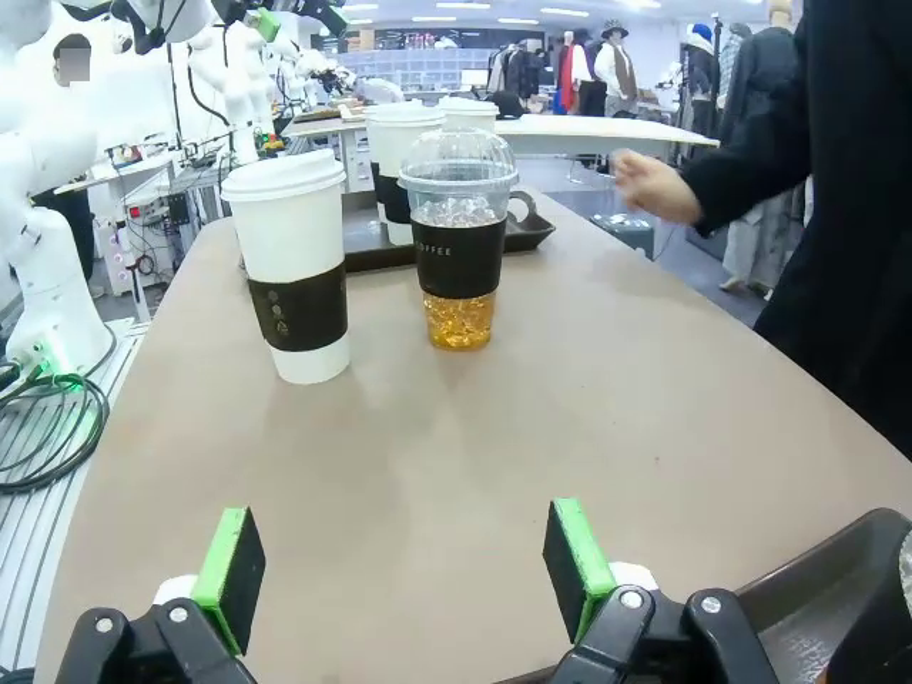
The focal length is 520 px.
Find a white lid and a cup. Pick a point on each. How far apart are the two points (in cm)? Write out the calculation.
White lid: pixel (282, 177), depth: about 30.7 cm
Cup: pixel (458, 174), depth: about 35.2 cm
Difference in the image plane: about 11.4 cm
Depth difference = 35.2 - 30.7 = 4.5 cm
Distance = sqrt(difference in the image plane^2 + depth difference^2) = sqrt(11.4^2 + 4.5^2) = 12.3 cm
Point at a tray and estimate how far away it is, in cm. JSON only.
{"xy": [362, 205], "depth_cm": 79.5}
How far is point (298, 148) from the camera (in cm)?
236.4
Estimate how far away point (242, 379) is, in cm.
40.2
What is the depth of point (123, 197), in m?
1.848
